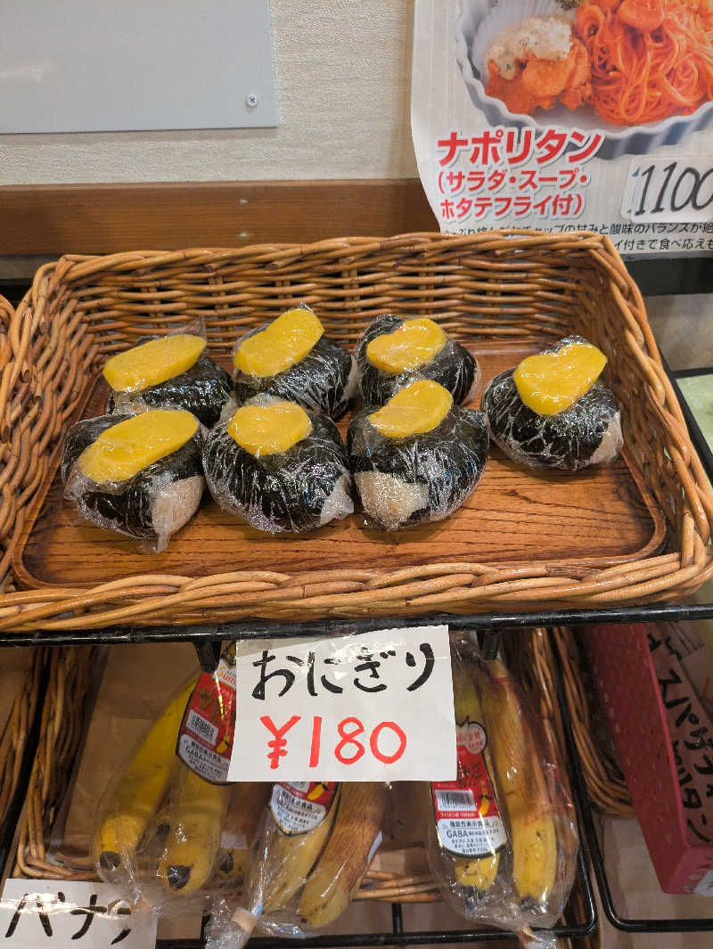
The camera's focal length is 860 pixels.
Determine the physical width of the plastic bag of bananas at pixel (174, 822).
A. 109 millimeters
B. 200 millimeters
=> A.
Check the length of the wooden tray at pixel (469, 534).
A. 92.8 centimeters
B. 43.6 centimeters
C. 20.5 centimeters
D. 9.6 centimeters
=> B.
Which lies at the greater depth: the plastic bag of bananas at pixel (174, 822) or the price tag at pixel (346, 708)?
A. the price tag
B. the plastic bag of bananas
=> B.
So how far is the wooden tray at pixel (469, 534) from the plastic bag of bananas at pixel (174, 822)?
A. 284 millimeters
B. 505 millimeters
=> A.
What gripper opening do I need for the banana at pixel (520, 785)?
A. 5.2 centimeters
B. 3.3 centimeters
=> B.
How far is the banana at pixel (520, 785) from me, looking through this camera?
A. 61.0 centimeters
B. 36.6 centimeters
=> A.
